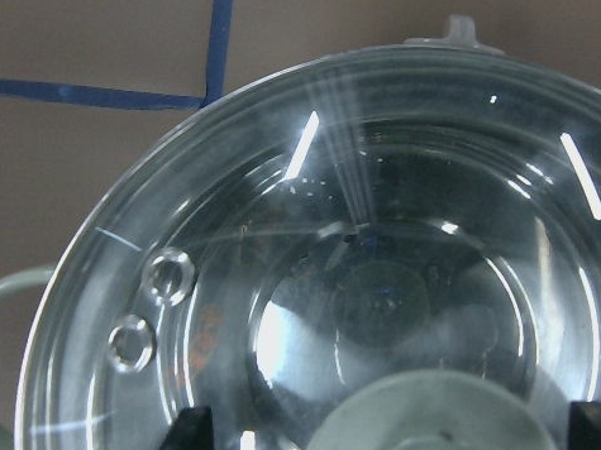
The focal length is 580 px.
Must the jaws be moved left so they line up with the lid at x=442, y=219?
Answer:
no
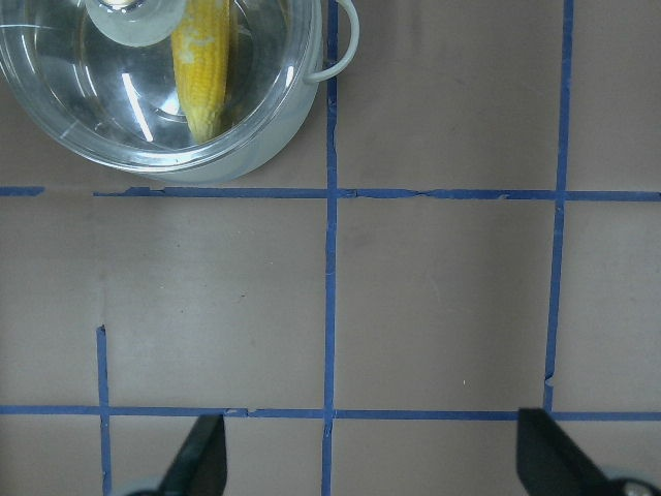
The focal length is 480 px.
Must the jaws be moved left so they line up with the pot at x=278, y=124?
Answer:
yes
